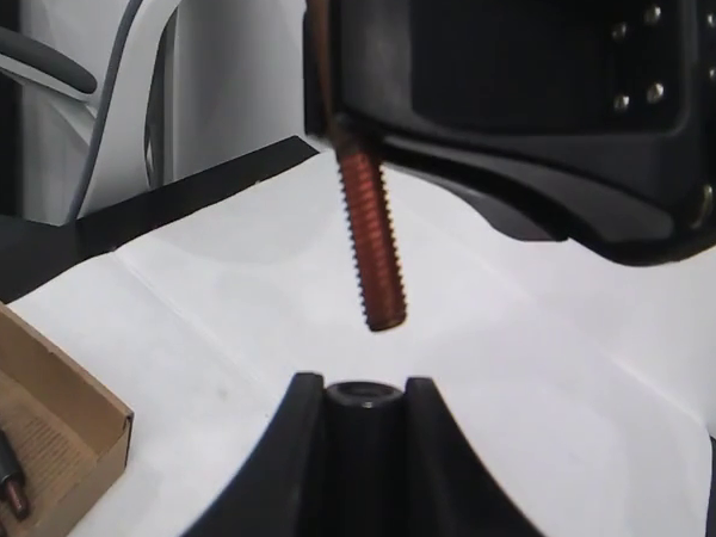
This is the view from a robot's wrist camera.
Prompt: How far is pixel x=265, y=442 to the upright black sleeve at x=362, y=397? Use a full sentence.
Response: Taking depth into account, pixel x=265, y=442 and the upright black sleeve at x=362, y=397 are 1.8 cm apart.

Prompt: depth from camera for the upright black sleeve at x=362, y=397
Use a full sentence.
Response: As far as I can tell, the upright black sleeve at x=362, y=397 is 10.1 cm from the camera.

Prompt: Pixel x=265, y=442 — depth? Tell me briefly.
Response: The distance between the lens and pixel x=265, y=442 is 9.3 cm.

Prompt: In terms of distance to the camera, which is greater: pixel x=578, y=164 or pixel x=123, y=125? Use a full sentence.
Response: Of the pair pixel x=578, y=164 and pixel x=123, y=125, the one farther out is pixel x=123, y=125.

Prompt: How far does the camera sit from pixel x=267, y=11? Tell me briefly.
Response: The range from the camera to pixel x=267, y=11 is 58.6 cm.

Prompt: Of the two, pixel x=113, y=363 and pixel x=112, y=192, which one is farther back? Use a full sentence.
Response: Of the pair pixel x=113, y=363 and pixel x=112, y=192, the one farther out is pixel x=112, y=192.

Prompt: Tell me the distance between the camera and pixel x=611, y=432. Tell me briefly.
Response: The depth of pixel x=611, y=432 is 46.2 cm.

